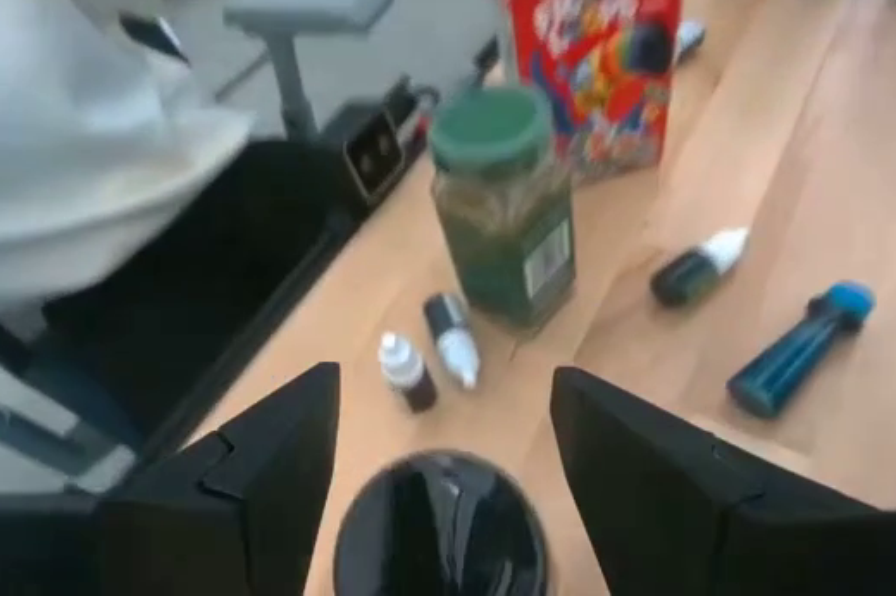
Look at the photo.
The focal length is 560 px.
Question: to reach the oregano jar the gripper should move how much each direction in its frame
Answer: 0.027 m right, 0.012 m up and 0.104 m forward

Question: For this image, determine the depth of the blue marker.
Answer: about 0.209 m

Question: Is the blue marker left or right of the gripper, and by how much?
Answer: 0.140 m right

